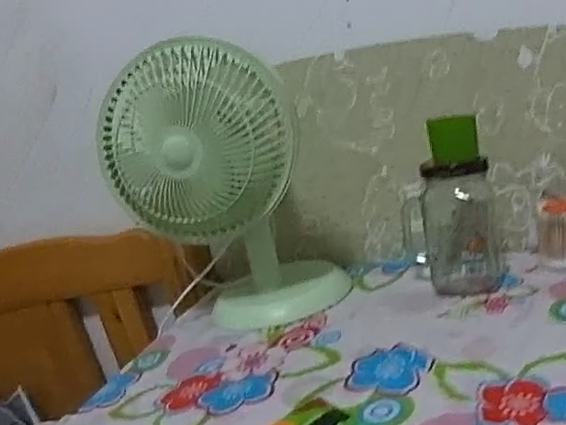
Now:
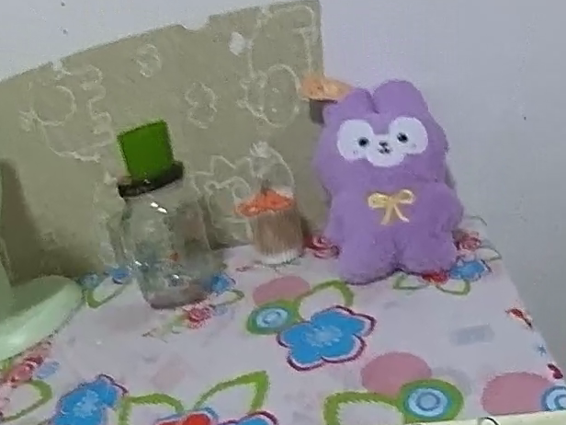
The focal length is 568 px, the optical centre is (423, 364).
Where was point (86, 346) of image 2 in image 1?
[372, 320]
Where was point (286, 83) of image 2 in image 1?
out of view
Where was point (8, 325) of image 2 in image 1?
[272, 297]
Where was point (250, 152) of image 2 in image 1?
[533, 162]
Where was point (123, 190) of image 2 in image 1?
[428, 173]
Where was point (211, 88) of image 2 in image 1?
[499, 98]
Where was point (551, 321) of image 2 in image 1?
out of view
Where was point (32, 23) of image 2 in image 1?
[314, 13]
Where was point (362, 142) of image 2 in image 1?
out of view
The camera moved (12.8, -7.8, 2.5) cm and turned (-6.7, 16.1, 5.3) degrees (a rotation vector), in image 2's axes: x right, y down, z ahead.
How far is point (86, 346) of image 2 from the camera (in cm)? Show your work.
In image 1: (372, 320)
Lens distortion: too large to triangulate
Estimated depth ~ 50.2 cm
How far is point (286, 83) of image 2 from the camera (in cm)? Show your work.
In image 1: out of view, so can't triangulate
Estimated depth ~ 56.7 cm
